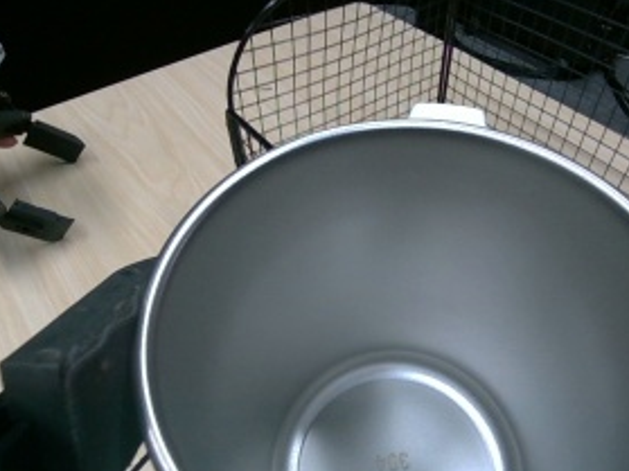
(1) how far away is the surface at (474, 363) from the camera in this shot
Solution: Maybe 9.6 cm.
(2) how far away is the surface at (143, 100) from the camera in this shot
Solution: Maybe 51.6 cm.
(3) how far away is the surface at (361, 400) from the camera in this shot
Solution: Maybe 9.9 cm.
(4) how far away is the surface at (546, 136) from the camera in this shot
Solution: Maybe 43.7 cm.
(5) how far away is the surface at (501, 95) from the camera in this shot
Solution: Maybe 47.6 cm.
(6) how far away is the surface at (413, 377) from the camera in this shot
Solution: Maybe 10.0 cm.
